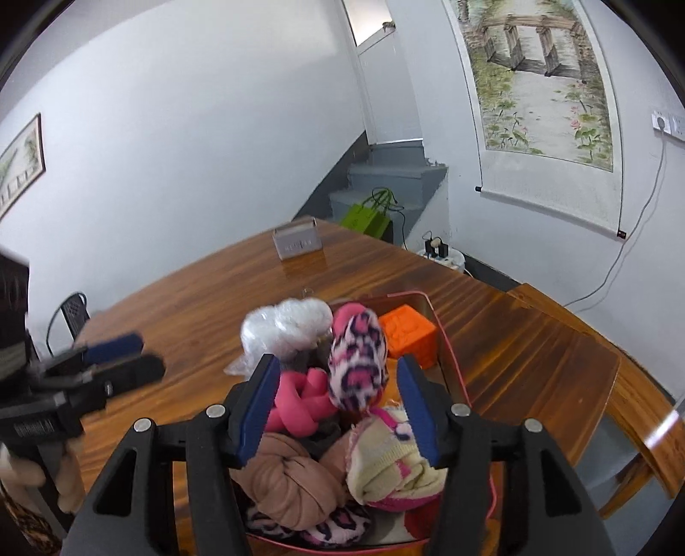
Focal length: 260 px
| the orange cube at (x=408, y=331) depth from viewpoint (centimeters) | 24 |
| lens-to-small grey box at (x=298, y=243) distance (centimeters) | 61 |
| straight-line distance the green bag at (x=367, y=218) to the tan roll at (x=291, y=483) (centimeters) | 133 |
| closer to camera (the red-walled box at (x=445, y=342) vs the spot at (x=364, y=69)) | red-walled box at (x=445, y=342) |
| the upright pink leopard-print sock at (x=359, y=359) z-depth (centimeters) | 15 |
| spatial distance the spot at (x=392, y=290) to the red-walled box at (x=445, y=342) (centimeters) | 20 |
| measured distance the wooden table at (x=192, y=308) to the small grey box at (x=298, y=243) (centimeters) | 28 |
